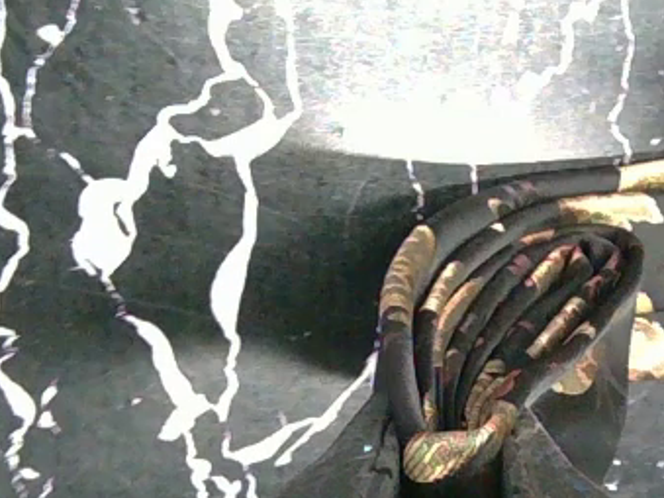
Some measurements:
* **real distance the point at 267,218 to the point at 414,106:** 40 mm.
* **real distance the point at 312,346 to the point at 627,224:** 80 mm.
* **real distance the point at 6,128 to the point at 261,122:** 48 mm.
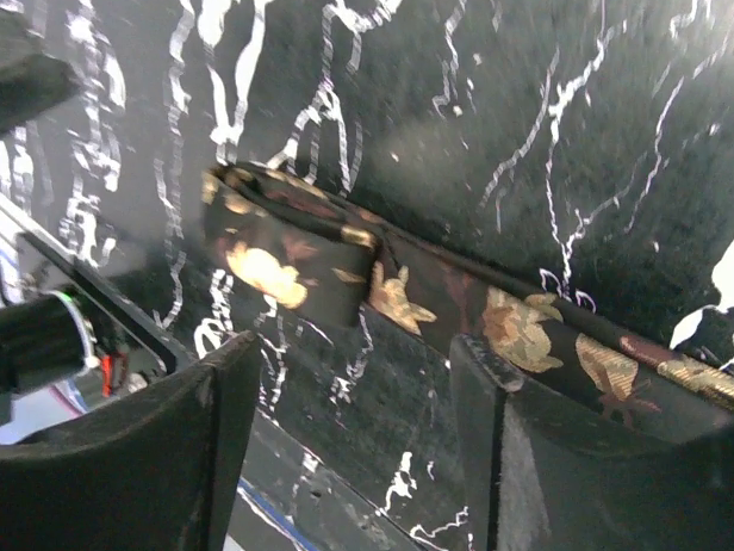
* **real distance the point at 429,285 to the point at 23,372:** 287 mm.
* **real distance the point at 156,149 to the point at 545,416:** 252 mm.
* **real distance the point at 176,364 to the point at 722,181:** 302 mm.
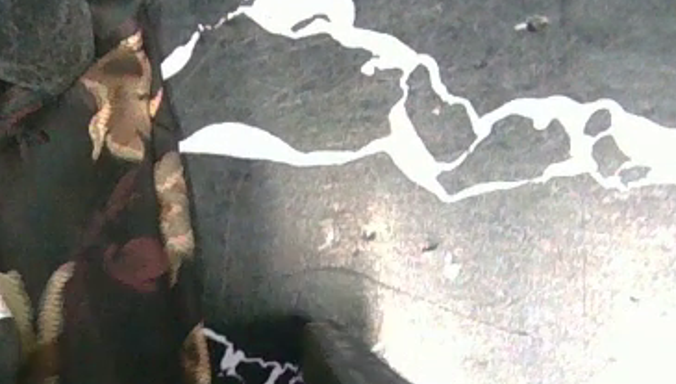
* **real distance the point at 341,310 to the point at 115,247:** 45 mm.
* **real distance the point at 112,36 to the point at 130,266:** 42 mm.
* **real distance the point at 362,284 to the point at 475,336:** 24 mm.
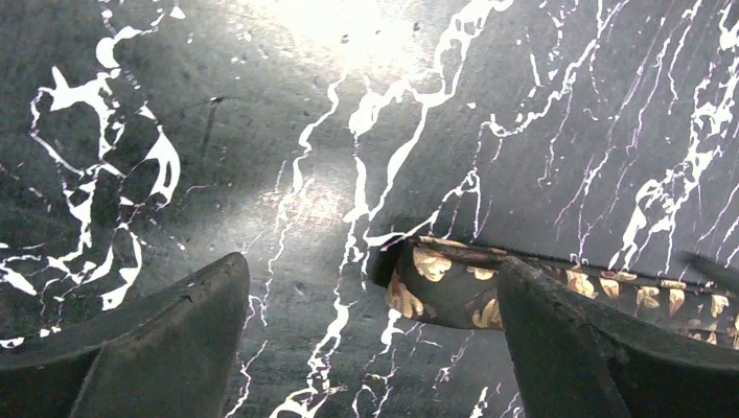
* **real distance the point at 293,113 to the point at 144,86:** 57 mm.
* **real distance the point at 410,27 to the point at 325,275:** 124 mm.
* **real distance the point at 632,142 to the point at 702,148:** 75 mm.
